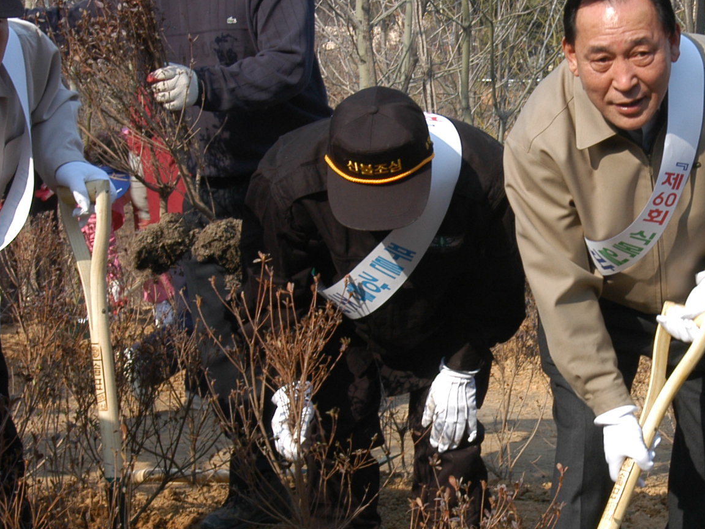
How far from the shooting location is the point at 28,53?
379cm

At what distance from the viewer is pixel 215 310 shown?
4398 millimetres

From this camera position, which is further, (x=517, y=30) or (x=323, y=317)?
(x=517, y=30)

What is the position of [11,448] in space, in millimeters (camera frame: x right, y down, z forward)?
(-882, 486, 3593)

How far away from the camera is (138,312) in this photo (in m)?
5.67

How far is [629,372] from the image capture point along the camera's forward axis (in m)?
3.71

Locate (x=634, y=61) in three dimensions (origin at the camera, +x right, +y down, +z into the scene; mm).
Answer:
(669, -484, 3070)

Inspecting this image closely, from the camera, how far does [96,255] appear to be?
3684mm

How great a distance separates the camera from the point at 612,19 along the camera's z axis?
3053mm

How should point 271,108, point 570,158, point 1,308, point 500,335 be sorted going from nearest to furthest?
point 570,158
point 500,335
point 271,108
point 1,308

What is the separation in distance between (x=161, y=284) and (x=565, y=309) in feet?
11.7

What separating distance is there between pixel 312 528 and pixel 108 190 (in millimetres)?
1102

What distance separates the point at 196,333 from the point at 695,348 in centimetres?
185

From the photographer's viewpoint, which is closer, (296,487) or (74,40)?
(296,487)

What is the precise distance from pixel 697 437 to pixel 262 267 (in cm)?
131

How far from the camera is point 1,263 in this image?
21.9 feet

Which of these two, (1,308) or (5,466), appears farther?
(1,308)

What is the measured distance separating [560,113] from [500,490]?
95cm

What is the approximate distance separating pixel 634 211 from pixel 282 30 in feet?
5.58

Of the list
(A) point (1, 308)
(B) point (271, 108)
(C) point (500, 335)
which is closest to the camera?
(C) point (500, 335)

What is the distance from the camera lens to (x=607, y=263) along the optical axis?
11.0 feet

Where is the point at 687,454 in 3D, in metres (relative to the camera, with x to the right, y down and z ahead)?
(0.91, 0.52, 3.44)

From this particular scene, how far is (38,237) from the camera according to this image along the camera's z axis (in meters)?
7.07
